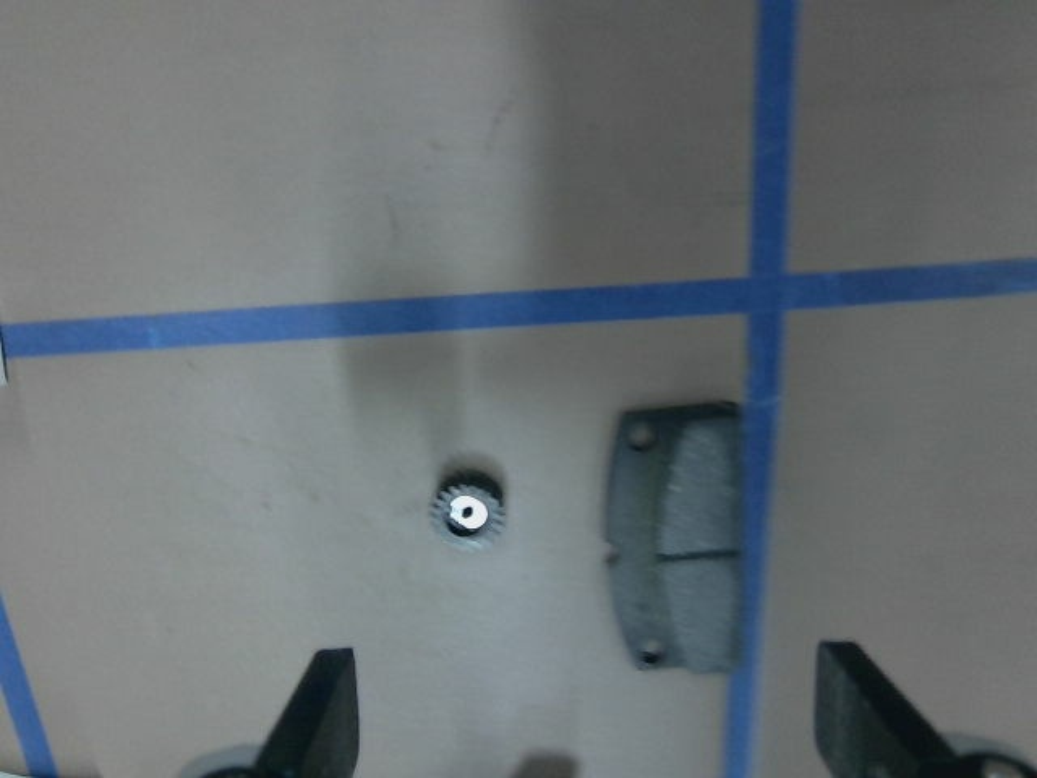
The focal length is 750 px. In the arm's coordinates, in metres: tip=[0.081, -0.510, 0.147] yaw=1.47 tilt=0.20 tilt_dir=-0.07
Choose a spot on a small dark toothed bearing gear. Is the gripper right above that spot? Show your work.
Small dark toothed bearing gear: at (470, 501)
Spot straight below the gripper: (559, 492)
Error right in the picture ≈ -0.029 m
Error up in the picture ≈ -0.002 m
Picture right, in the arm's axes = (cos(yaw), sin(yaw)) = (cos(1.47), sin(1.47)) = (0.101, 0.995)
Picture up, in the arm's axes = (-sin(yaw), cos(yaw)) = (-0.995, 0.101)
Move = error right · picture right + error up · picture up = -0.029 · (0.101, 0.995) + (-0.002) · (-0.995, 0.101) = (-0.001, -0.029) m
Goal = tip + move = (0.081, -0.510) + (-0.001, -0.029) = (0.080, -0.539) m
Distance to move = √((-0.001)² + (-0.029)²) = 0.029 m
Lined up (within 0.02 m)? 0.029 ≥ 0.02, so no
